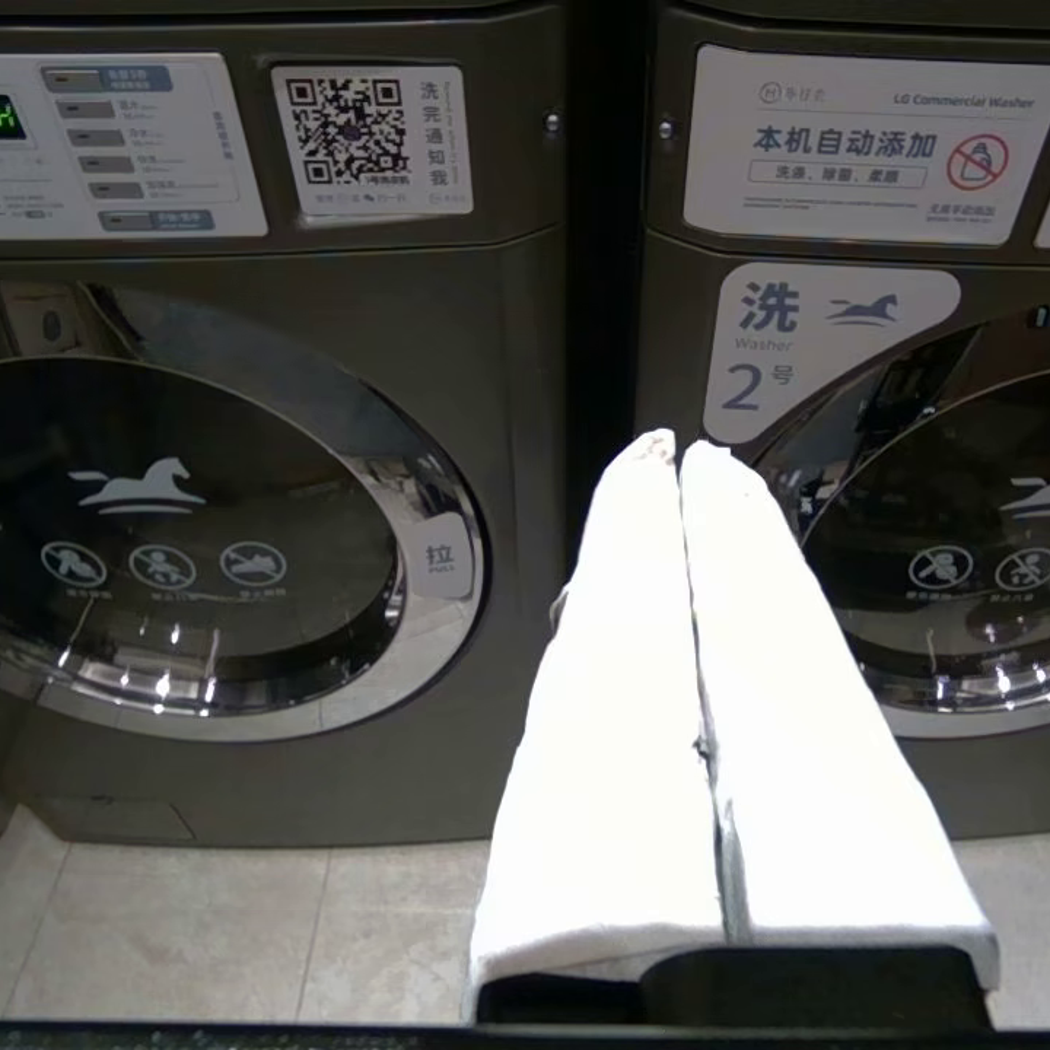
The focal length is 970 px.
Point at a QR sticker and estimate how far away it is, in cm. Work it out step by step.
Position in the image: (372, 118)
Opposite edges: (286, 141), (465, 141)
Size in the image = 465 - 286 = 179 px
True size ≈ 9.7 cm
Distance = focal length * true size / size in the image = 970 * 9.7 / 179 = 52.6 cm
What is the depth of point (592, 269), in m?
0.659
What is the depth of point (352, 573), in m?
0.822
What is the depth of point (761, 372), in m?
0.647
